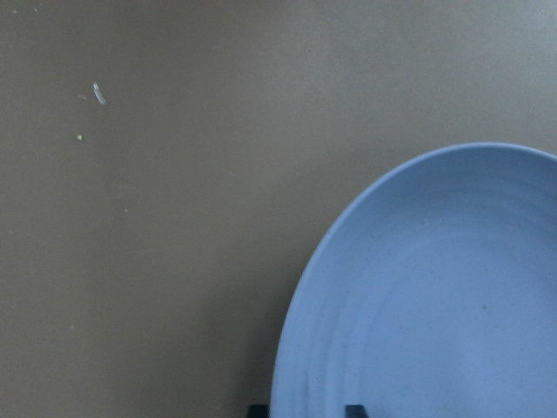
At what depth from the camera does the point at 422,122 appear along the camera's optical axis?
21.5 centimetres

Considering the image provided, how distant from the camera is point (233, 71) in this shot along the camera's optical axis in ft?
0.630

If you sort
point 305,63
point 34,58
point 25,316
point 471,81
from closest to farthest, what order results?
1. point 25,316
2. point 34,58
3. point 305,63
4. point 471,81

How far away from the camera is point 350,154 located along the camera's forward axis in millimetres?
199

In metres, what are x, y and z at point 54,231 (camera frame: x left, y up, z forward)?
(0.087, -0.008, 0.157)

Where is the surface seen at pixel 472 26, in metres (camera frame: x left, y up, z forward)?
(-0.115, 0.110, 0.240)

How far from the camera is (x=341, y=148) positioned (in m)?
0.199

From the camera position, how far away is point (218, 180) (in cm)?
17.9

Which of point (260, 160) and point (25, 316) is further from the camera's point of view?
point (260, 160)

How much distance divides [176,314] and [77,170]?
71 mm

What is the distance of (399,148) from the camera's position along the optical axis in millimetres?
208

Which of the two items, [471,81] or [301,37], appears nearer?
[301,37]

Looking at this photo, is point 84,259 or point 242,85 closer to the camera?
point 84,259

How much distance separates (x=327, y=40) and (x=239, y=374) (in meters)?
0.166

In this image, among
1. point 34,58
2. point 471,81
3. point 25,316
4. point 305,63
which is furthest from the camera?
point 471,81

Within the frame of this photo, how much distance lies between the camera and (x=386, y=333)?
17.7cm

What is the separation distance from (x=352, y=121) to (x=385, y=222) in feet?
0.187

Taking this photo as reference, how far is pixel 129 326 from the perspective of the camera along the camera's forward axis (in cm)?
15.7

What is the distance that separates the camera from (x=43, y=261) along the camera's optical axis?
0.154 metres

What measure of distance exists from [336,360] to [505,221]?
111mm

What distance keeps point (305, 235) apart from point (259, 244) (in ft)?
0.072

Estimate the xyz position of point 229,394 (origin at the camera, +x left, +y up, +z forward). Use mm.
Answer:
(20, -73, 161)

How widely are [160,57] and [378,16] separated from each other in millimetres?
121
